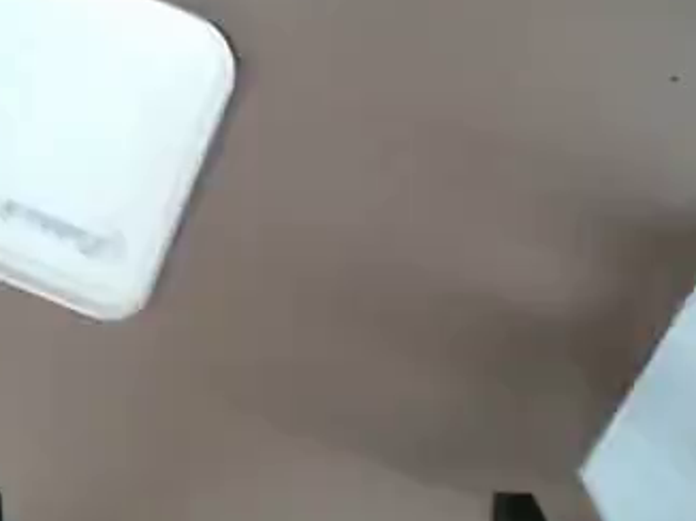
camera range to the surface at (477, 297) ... 58.9 cm
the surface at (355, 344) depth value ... 59.9 cm
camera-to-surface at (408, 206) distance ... 56.7 cm
